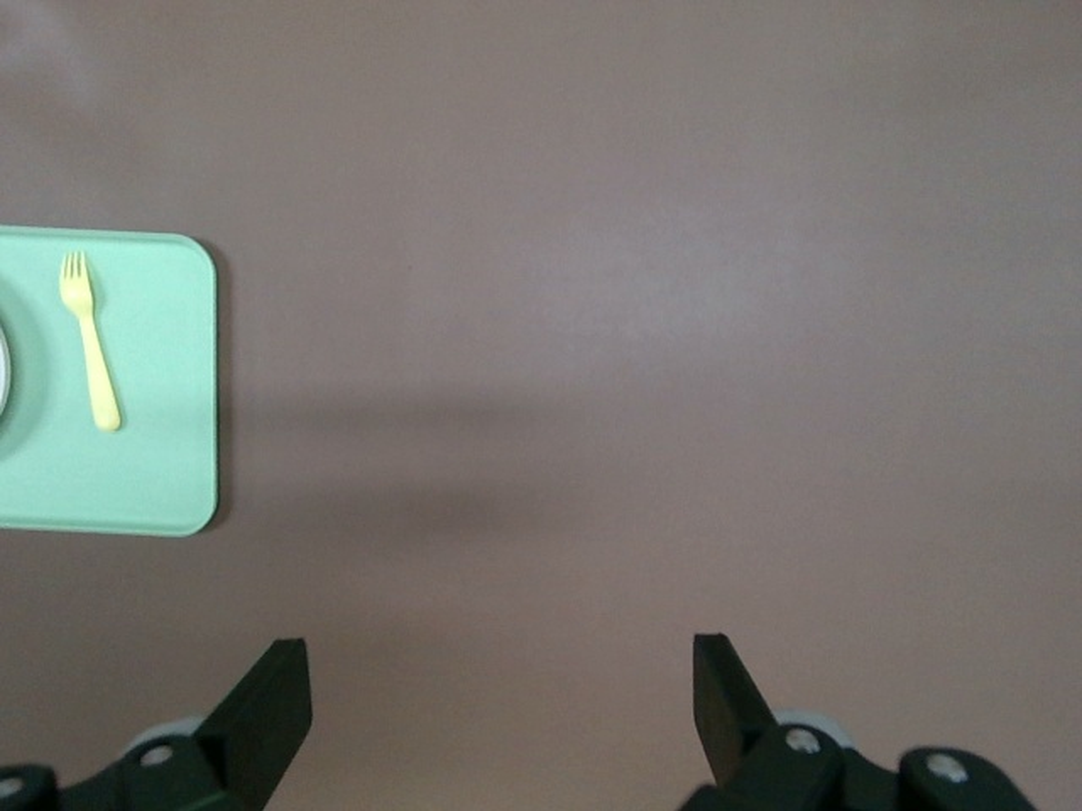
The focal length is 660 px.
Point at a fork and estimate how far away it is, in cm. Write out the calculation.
Position in the image: (92, 338)
Edge pixels: (68, 254), (107, 432)
Span in the image = √((107 - 68)² + (432 - 254)²) = 182 px
Actual span ≈ 15.9 cm
Depth = focal length · actual span / span in the image = 660 · 15.9 / 182 = 57.7 cm
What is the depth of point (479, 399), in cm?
57.5
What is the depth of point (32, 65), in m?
0.551
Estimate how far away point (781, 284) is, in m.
0.560
